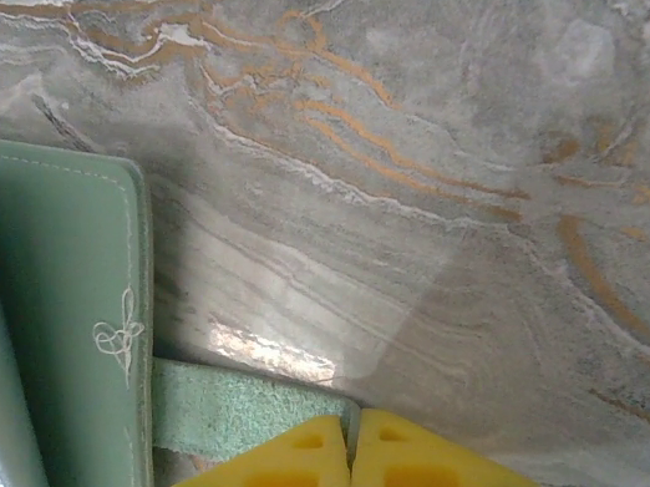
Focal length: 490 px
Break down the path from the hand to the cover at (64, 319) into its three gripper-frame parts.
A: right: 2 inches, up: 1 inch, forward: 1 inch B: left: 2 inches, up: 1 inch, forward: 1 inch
B
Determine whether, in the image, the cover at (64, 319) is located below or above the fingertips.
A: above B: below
A
